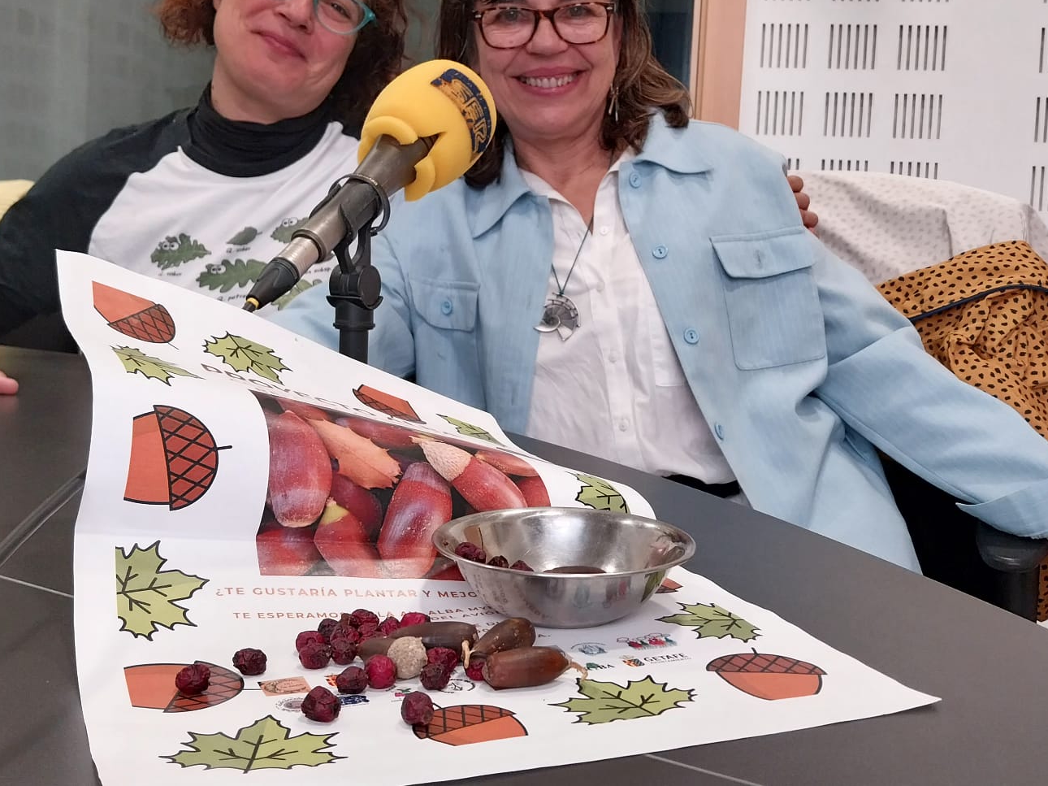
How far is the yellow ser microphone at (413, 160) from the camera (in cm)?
100.2
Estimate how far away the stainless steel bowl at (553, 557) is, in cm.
70.7
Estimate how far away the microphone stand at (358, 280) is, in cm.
99.2
